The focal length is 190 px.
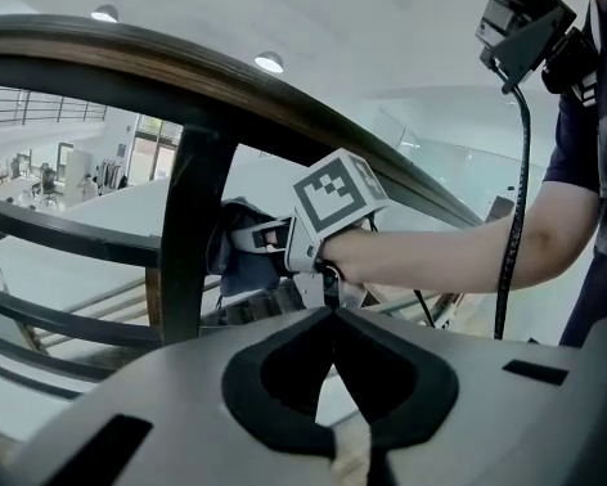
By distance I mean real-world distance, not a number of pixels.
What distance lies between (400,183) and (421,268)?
230 mm

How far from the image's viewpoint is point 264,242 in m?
0.23

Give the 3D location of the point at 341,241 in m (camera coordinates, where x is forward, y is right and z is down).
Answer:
(0.183, 0.036, -0.001)

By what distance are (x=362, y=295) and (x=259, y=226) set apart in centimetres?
14.4

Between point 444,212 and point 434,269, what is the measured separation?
0.47 m

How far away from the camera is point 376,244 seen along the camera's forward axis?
0.577 feet

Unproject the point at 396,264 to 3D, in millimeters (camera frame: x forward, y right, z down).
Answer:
(169, 86, 22)

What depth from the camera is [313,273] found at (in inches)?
8.00

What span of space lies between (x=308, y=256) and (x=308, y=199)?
5.5cm

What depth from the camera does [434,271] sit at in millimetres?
156

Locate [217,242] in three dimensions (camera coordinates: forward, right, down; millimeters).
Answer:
(251, -112, 1)

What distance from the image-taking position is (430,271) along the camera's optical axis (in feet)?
0.52

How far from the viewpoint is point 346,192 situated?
0.540 feet

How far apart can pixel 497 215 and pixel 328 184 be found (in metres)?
1.43

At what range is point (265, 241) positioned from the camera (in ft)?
0.75

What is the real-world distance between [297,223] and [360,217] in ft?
0.20

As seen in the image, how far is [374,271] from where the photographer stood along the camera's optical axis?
17.9 centimetres

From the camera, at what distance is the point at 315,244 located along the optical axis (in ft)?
0.59
